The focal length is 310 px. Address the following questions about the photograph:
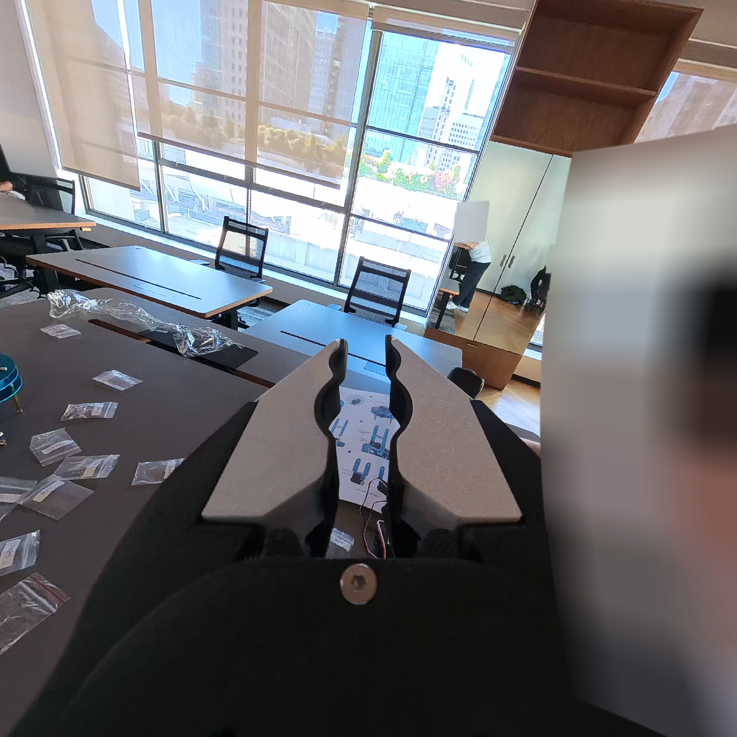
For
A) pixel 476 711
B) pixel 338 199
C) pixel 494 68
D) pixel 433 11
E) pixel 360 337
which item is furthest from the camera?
pixel 338 199

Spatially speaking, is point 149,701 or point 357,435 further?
point 357,435

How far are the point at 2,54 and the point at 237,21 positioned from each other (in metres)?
2.697

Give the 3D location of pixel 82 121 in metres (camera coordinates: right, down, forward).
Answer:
(-3.324, -2.874, 3.592)

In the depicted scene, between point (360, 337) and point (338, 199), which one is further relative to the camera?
point (338, 199)

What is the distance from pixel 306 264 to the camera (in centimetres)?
384.2

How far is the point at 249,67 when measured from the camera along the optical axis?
3.064m

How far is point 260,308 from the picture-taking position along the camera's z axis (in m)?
3.723

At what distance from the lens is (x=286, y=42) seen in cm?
290.3

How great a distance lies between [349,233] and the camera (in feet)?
11.605

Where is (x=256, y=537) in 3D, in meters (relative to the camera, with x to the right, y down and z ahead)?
(-0.023, 0.034, 0.062)

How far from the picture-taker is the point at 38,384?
514 millimetres

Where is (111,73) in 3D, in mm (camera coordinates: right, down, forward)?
(-2748, -3159, 3307)

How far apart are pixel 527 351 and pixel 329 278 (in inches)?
96.84

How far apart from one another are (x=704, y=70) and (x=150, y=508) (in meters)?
3.825

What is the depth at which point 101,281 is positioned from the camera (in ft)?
5.869

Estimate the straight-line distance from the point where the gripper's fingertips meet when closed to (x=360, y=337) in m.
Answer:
1.803

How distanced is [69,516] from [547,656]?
50.1cm

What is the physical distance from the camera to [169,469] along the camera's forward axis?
17.14 inches

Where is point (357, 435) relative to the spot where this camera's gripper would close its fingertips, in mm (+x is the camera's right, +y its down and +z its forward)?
(-19, 137, 415)

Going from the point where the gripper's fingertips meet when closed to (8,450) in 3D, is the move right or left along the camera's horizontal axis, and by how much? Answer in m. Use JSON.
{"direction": "left", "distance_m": 0.473}

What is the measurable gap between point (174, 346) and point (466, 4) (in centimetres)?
330.5

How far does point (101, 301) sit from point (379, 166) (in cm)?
314.3

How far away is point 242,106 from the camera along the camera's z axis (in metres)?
3.231

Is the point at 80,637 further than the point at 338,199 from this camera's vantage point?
No

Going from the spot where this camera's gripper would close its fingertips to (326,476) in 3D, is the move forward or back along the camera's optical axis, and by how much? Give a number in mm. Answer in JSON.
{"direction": "back", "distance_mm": 81}

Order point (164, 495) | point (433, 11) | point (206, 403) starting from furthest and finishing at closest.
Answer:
point (433, 11)
point (206, 403)
point (164, 495)
